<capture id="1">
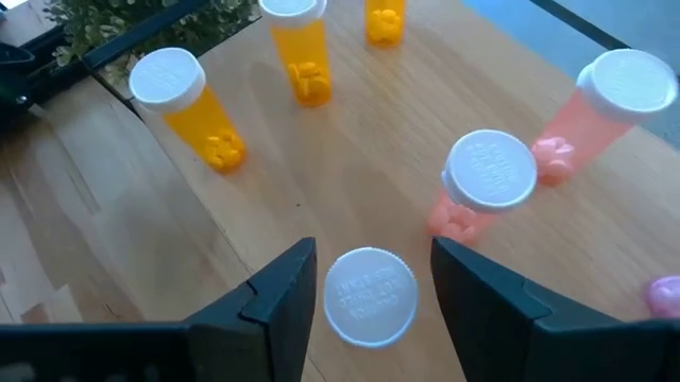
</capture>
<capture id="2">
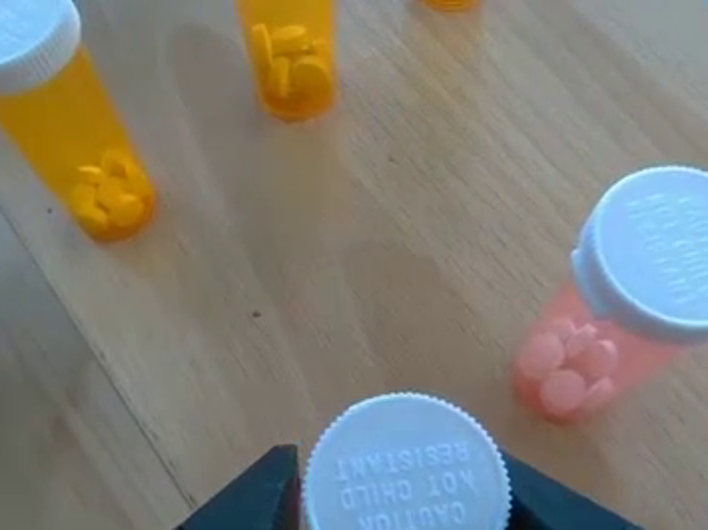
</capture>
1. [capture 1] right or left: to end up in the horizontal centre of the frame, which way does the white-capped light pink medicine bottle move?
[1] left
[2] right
1
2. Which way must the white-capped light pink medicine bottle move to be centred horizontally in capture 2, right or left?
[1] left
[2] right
1
